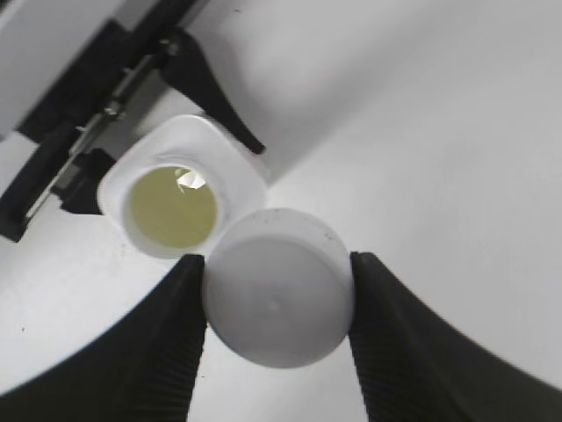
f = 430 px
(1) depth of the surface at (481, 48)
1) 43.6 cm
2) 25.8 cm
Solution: 2) 25.8 cm
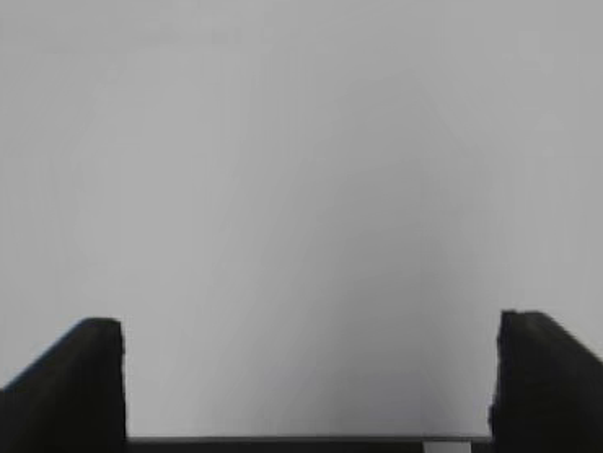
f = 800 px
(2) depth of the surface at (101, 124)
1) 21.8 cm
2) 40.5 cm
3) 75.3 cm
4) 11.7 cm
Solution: 2) 40.5 cm
